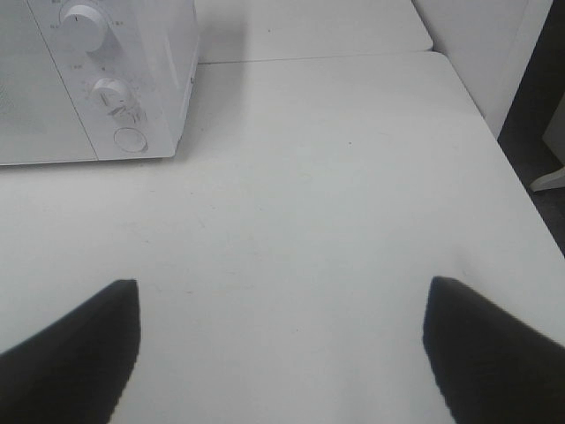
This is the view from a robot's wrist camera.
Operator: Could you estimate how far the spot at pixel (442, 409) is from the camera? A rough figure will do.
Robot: 34 cm.
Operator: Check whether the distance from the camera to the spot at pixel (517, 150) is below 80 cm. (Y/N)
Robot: N.
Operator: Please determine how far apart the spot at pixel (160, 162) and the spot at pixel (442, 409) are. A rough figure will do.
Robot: 40 cm.
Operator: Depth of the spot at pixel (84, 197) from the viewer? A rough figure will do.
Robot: 52 cm.
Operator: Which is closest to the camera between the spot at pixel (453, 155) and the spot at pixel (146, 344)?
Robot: The spot at pixel (146, 344).
